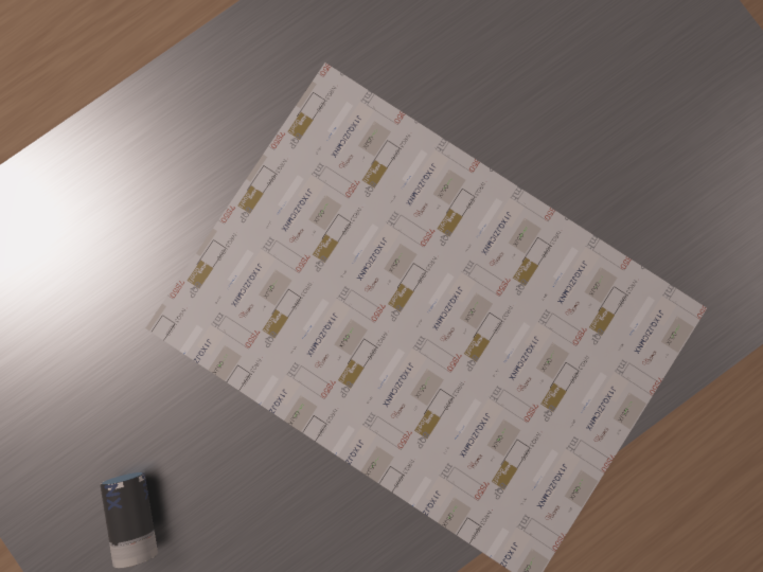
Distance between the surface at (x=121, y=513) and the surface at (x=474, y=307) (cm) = 24.9
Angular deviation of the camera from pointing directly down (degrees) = 3
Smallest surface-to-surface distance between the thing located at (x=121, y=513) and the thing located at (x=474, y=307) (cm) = 7.3
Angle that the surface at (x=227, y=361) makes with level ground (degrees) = 0
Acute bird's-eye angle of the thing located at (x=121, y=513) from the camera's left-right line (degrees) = 79
